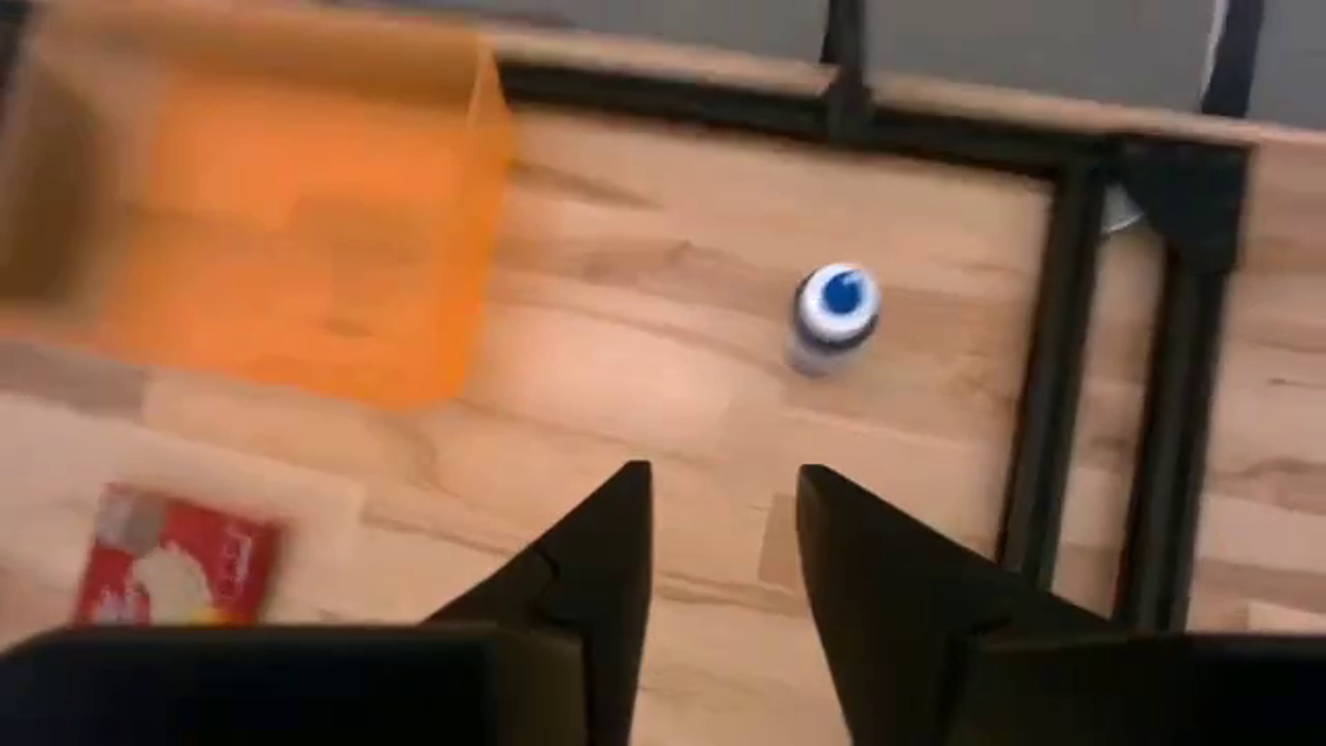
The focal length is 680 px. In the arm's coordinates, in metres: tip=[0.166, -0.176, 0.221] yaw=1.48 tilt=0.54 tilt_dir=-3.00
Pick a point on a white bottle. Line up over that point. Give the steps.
White bottle: at (836, 303)
Where the gripper would land: (748, 488)
Gap right in the image ~ 0.036 m
Gap up in the image ~ 0.070 m
Image right, in the arm's axes = (cos(yaw), sin(yaw)) = (cos(1.48), sin(1.48)) = (0.091, 0.996)
Image up, in the arm's axes = (-sin(yaw), cos(yaw)) = (-0.996, 0.091)
Move = gap right * image right + gap up * image up = 0.036 * (0.091, 0.996) + 0.070 * (-0.996, 0.091) = (-0.066, 0.042) m
Target = tip + move = (0.166, -0.176) + (-0.066, 0.042) = (0.100, -0.134) m
Length of the move = sqrt((-0.066)**2 + 0.042**2) = 0.078 m
Lined up before the move (within 0.02 m)? 0.078 >= 0.02, so no
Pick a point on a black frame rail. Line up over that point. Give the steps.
Black frame rail: at (1186, 177)
Where the gripper would land: (748, 488)
Gap right in the image ~ 0.209 m
Gap up in the image ~ 0.147 m
Image right, in the arm's axes = (cos(yaw), sin(yaw)) = (cos(1.48), sin(1.48)) = (0.091, 0.996)
Image up, in the arm's axes = (-sin(yaw), cos(yaw)) = (-0.996, 0.091)
Move = gap right * image right + gap up * image up = 0.209 * (0.091, 0.996) + 0.147 * (-0.996, 0.091) = (-0.127, 0.222) m
Target = tip + move = (0.166, -0.176) + (-0.127, 0.222) = (0.039, 0.046) m
Length of the move = sqrt((-0.127)**2 + 0.222**2) = 0.256 m
Lined up before the move (within 0.02 m)? 0.256 >= 0.02, so no
